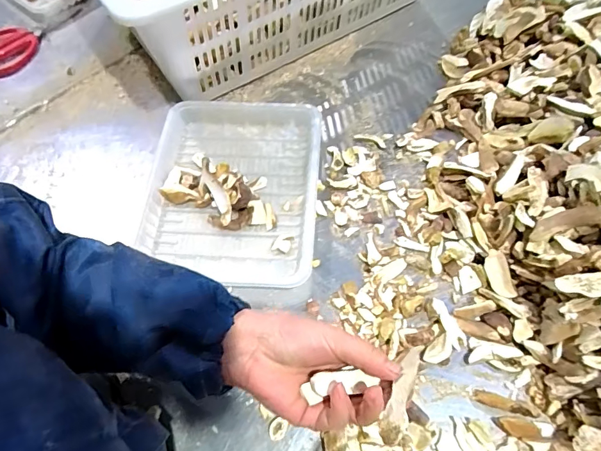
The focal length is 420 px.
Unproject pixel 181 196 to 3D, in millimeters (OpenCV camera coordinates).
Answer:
(-148, -36, 520)

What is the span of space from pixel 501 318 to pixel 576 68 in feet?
1.101

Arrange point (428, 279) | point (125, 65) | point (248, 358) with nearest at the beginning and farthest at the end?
point (248, 358), point (428, 279), point (125, 65)

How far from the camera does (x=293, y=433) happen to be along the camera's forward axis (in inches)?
15.61

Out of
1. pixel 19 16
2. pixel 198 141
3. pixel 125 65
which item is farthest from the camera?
pixel 19 16

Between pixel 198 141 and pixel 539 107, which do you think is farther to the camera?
pixel 198 141

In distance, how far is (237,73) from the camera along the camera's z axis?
0.606 meters

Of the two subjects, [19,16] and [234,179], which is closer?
[234,179]

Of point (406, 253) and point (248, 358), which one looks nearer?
point (248, 358)

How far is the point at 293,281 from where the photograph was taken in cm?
44.8

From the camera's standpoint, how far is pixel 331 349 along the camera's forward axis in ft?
0.977

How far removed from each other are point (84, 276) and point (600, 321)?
1.485 feet

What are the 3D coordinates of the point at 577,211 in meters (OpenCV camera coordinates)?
(0.268, -0.013, 0.407)

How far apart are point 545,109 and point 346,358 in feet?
1.360

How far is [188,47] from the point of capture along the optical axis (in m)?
0.496

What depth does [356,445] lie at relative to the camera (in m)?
0.386

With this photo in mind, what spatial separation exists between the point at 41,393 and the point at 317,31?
583mm

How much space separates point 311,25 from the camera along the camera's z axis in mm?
612

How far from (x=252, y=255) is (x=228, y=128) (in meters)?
0.203

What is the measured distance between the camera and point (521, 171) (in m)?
0.483

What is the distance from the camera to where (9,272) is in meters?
0.277

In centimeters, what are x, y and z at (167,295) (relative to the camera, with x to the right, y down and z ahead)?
(-9.7, 5.1, 30.6)

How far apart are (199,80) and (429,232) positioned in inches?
14.37
